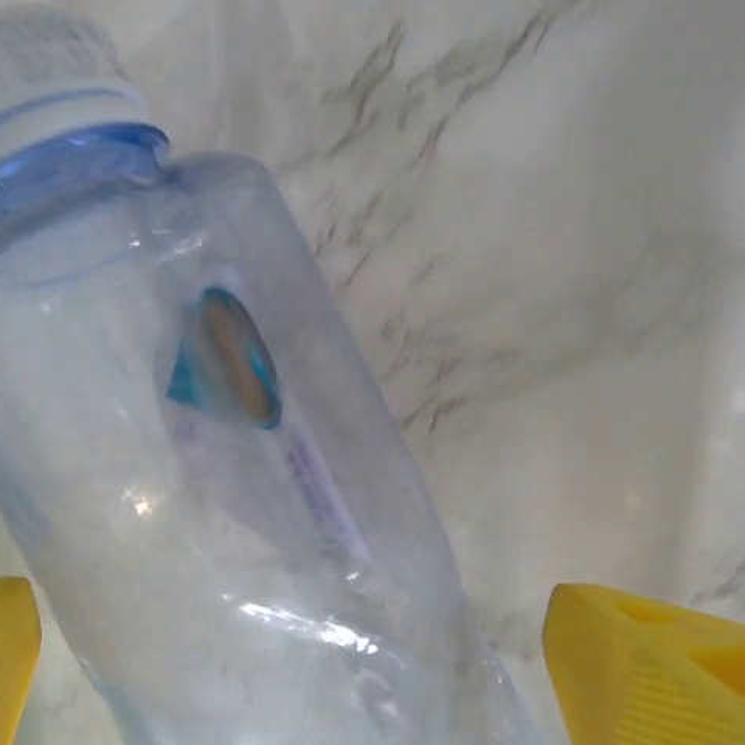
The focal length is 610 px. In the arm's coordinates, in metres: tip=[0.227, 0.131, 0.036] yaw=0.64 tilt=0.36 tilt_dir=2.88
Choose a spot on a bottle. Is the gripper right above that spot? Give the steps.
Bottle: at (277, 520)
Spot straight below the gripper: (328, 532)
Offset right in the image: about -0.011 m
Offset up in the image: about 0.002 m
Image right, in the arm's axes = (cos(yaw), sin(yaw)) = (cos(0.64), sin(0.64)) = (0.802, 0.597)
Image up, in the arm's axes = (-sin(yaw), cos(yaw)) = (-0.597, 0.802)
Move = offset right * image right + offset up * image up = -0.011 * (0.802, 0.597) + 0.002 * (-0.597, 0.802) = (-0.010, -0.005) m
New position = tip + move = (0.227, 0.131) + (-0.010, -0.005) = (0.217, 0.126) m
Length of the move = sqrt((-0.010)^2 + (-0.005)^2) = 0.011 m
Lined up (within 0.02 m)? 0.011 < 0.02, so yes
